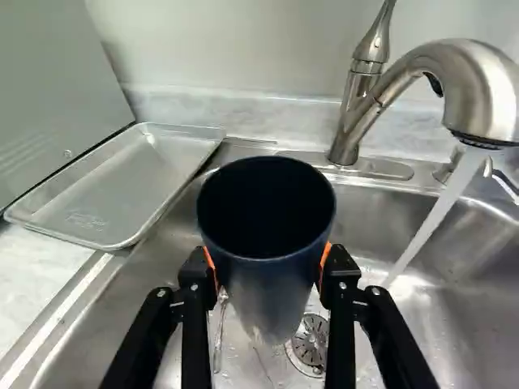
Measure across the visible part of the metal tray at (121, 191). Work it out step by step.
Physical size ≈ 33.2 cm
Edges: (52, 236), (219, 129)
Apparent size = √((219 − 52)² + (236 − 129)²) = 198 px
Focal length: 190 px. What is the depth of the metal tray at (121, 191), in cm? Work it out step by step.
Depth = focal length × physical size / apparent size = 190 × 33.2 / 198 = 31.9 cm
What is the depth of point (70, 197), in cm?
30.7
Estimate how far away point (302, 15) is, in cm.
31.8
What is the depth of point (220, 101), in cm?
42.3
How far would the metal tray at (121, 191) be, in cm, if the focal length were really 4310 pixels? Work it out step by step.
Depth = focal length × physical size / apparent size = 4310 × 33.2 / 198 = 722.7 cm
